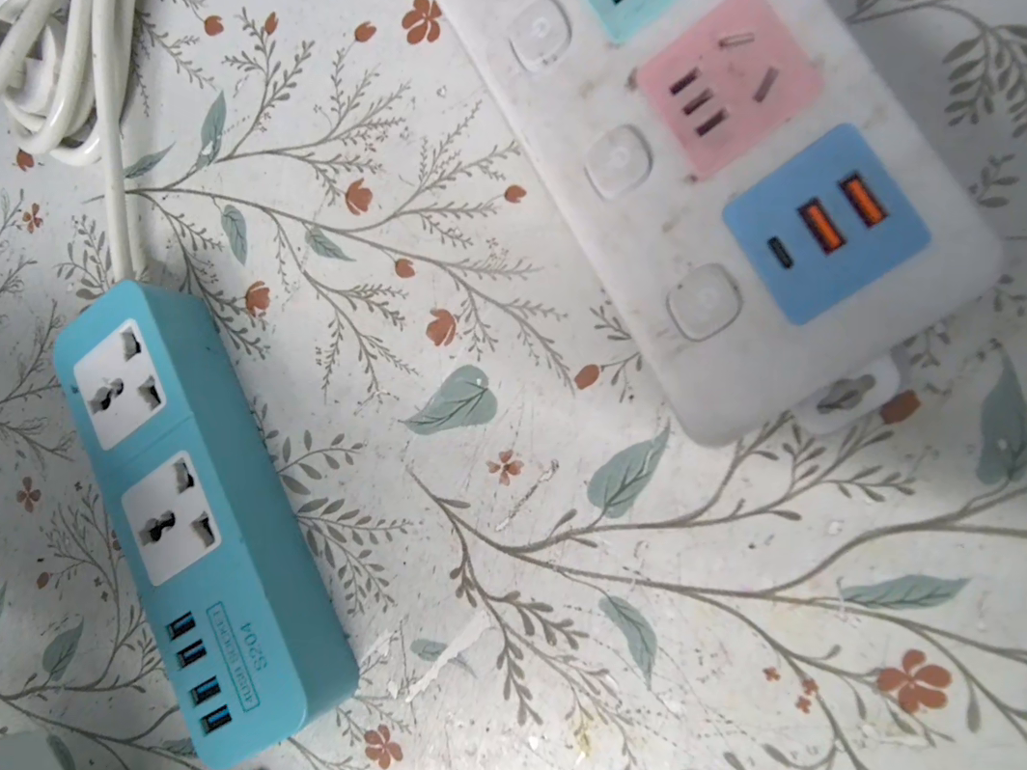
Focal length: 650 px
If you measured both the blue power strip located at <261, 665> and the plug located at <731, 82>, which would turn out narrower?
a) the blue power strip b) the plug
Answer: b
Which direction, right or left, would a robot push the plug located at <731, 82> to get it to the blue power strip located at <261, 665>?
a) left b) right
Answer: a
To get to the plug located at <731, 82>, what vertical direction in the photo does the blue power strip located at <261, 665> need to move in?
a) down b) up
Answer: b
